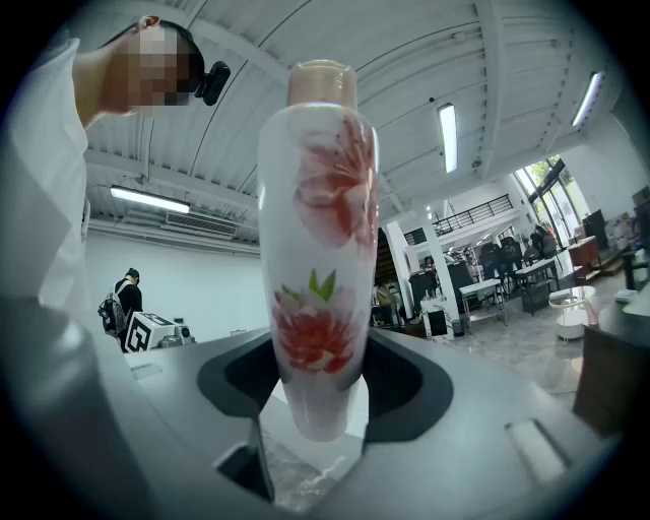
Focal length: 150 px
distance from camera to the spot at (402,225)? Along the camera's viewing axis, the spot at (402,225) is 8.33 m out.
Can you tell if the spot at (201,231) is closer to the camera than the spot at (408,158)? No.
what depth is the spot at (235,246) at The spot at (235,246) lies at roughly 3.04 m from the camera.
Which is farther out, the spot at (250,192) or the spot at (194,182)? Of the spot at (250,192) and the spot at (194,182), the one with the larger depth is the spot at (250,192).
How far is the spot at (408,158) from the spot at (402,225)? The spot at (408,158) and the spot at (402,225) sit about 7.17 m from each other.
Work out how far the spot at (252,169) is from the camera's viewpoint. The spot at (252,169) lies at roughly 1.73 m from the camera.
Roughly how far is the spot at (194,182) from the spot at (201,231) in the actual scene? Taking depth into account, the spot at (194,182) and the spot at (201,231) are 1.22 m apart.
